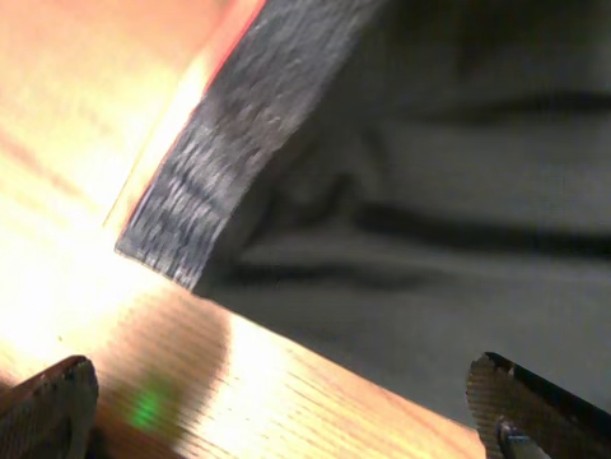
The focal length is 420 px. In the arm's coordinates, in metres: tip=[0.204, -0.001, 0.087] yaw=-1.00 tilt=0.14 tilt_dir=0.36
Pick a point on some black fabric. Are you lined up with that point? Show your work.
Black fabric: at (456, 227)
Where the gripper would land: (275, 234)
Error right in the image ≈ 0.083 m
Error up in the image ≈ 0.004 m
Image right, in the arm's axes = (cos(yaw), sin(yaw)) = (cos(-1.00), sin(-1.00)) = (0.540, -0.841)
Image up, in the arm's axes = (-sin(yaw), cos(yaw)) = (0.841, 0.540)
Move = error right · image right + error up · image up = 0.083 · (0.540, -0.841) + 0.004 · (0.841, 0.540) = (0.048, -0.068) m
New position = tip + move = (0.204, -0.001) + (0.048, -0.068) = (0.252, -0.069) m
Distance to move = √(0.048² + (-0.068)²) = 0.083 m
Lined up (within 0.02 m)? 0.083 ≥ 0.02, so no
